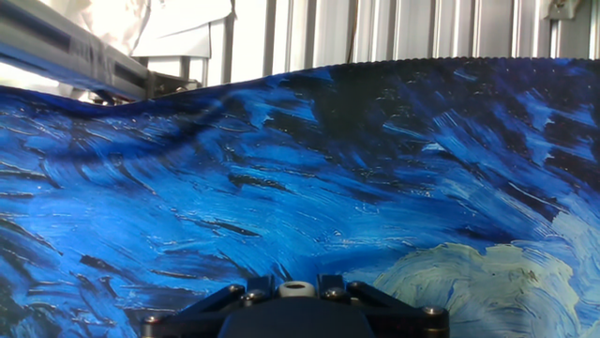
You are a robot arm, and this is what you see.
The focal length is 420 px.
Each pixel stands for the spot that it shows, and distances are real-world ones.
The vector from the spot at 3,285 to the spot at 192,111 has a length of 24 cm.
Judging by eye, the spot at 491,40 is 41 cm from the camera.
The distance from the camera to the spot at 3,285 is 40 cm.
